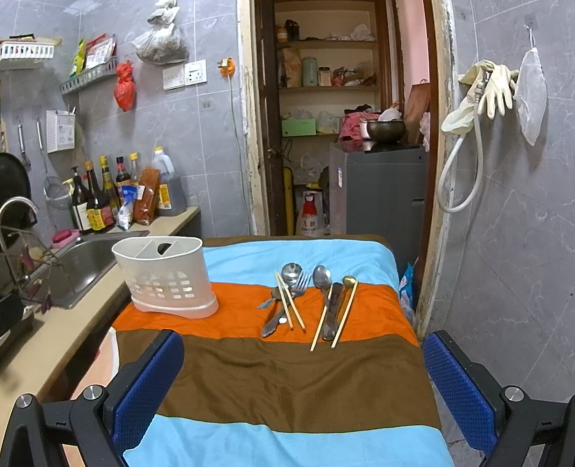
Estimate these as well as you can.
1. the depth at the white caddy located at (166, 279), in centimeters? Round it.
The white caddy located at (166, 279) sits 44cm from the camera.
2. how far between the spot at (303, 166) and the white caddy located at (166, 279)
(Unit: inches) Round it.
The real-world distance between the spot at (303, 166) and the white caddy located at (166, 279) is approximately 74in.
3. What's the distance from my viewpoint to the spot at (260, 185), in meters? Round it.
The camera sees the spot at (260, 185) at a depth of 1.05m.
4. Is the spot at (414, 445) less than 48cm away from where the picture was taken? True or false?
true
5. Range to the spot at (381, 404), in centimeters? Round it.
The distance between the lens and the spot at (381, 404) is 29cm.
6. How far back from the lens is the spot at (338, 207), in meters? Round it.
The camera sees the spot at (338, 207) at a depth of 1.58m.
